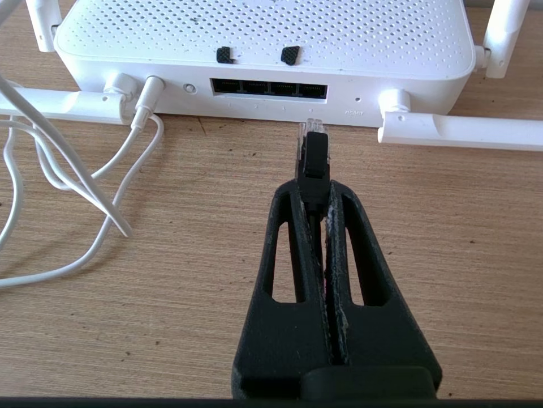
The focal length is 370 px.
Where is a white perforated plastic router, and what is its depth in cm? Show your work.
Position in the image: (380, 46)
Opposite edges: (65, 63), (474, 63)
Span in the image = 474 - 65 = 409 px
Real span ~ 19.0 cm
Distance from the camera = focal length * real span / span in the image = 370 * 19.0 / 409 = 17.2 cm
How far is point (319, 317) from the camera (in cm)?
8.0
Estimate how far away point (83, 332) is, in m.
0.143
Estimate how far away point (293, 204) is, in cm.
11.3
